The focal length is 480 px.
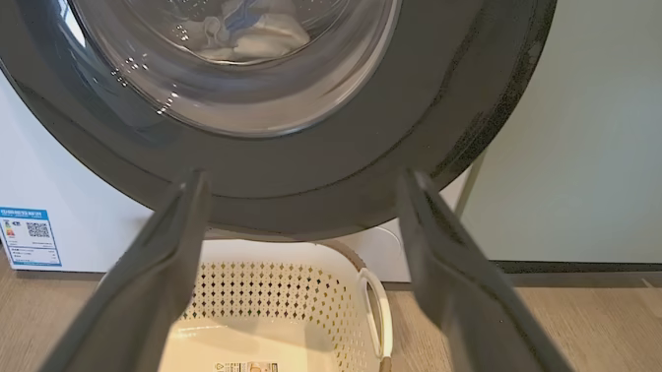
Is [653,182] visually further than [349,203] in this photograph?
Yes

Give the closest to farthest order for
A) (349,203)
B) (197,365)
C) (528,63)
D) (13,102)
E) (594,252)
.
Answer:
(528,63)
(349,203)
(13,102)
(197,365)
(594,252)

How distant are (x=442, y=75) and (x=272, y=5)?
21.5 centimetres

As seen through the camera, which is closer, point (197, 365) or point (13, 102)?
point (13, 102)

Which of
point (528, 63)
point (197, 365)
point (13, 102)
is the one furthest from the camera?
point (197, 365)

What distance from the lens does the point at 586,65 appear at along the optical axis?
52.7 cm

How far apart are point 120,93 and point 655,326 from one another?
84.4 centimetres

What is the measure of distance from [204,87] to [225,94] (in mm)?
24

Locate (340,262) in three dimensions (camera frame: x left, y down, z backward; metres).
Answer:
(-0.012, 0.094, -0.622)

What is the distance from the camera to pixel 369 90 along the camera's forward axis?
1.213 ft

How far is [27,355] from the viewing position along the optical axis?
62.2 cm

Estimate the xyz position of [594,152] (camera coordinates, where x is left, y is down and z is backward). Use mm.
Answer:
(-329, -43, -613)

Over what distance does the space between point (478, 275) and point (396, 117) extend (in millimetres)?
300

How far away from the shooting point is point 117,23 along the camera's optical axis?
0.46 m

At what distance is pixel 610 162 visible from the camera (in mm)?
628

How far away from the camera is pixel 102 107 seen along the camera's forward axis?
1.551 ft

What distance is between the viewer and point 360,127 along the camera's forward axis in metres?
0.39

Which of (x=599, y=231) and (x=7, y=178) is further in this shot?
(x=599, y=231)

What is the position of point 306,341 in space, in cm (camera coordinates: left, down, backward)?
(3.3, 20.8, -68.3)

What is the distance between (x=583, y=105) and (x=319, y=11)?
33.0 cm

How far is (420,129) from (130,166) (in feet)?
0.98

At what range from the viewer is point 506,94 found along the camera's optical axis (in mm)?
323

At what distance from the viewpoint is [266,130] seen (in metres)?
0.44
